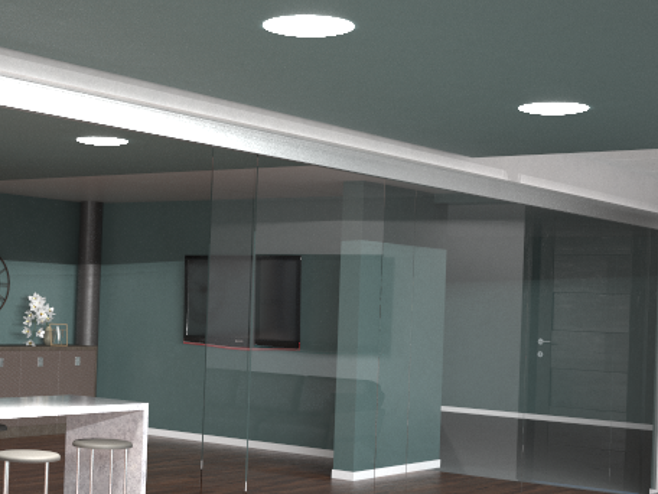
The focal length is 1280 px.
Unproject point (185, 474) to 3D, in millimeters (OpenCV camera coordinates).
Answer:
(-1059, 1681, 9361)

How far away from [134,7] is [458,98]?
1658 millimetres

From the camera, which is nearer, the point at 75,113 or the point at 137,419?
the point at 75,113

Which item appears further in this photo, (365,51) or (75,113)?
(75,113)

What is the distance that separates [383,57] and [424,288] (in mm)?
2511

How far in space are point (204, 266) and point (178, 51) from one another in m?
7.84

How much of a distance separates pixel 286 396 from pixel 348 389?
0.48 metres

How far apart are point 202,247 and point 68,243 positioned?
1487mm

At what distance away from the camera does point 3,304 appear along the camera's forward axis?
1163 centimetres

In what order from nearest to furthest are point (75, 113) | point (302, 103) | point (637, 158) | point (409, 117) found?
point (75, 113) < point (302, 103) < point (409, 117) < point (637, 158)

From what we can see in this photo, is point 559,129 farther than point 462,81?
Yes

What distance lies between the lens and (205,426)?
489 centimetres

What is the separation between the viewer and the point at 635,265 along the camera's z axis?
8.59 metres

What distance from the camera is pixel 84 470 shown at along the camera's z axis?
24.0ft

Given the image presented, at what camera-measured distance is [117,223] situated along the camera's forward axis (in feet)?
40.7

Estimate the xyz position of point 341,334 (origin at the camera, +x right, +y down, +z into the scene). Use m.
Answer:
(0.05, 0.39, 5.67)

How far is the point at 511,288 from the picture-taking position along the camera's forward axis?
23.2 feet

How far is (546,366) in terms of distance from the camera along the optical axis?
746 cm

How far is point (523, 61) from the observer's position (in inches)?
155

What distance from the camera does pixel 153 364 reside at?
12045 millimetres

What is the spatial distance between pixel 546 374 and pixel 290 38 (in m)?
4.23

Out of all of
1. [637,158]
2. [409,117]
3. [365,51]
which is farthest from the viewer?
[637,158]

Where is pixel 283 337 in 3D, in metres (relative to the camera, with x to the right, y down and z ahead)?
(-0.19, 0.37, 5.30)
